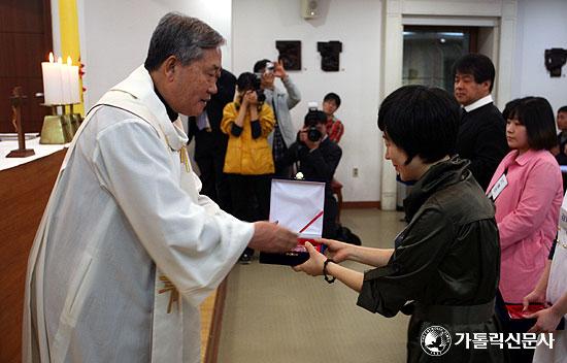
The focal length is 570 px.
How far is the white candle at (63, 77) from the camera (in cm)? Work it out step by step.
Opposite edges: (61, 57), (67, 104)
Actual size: about 21.1 cm
Size in the image = sqrt((67 - 61)^2 + (104 - 57)^2) = 47 px
Depth = focal length * actual size / size in the image = 570 * 21.1 / 47 = 255.9 cm
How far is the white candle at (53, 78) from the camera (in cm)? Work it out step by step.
Opposite edges: (50, 52), (54, 106)
Actual size: about 23.4 cm
Size in the image = sqrt((54 - 50)^2 + (106 - 52)^2) = 54 px
Depth = focal length * actual size / size in the image = 570 * 23.4 / 54 = 247.0 cm
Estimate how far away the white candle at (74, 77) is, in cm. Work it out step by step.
Opposite edges: (70, 57), (76, 103)
Actual size: about 21.6 cm
Size in the image = sqrt((76 - 70)^2 + (103 - 57)^2) = 46 px
Depth = focal length * actual size / size in the image = 570 * 21.6 / 46 = 267.7 cm
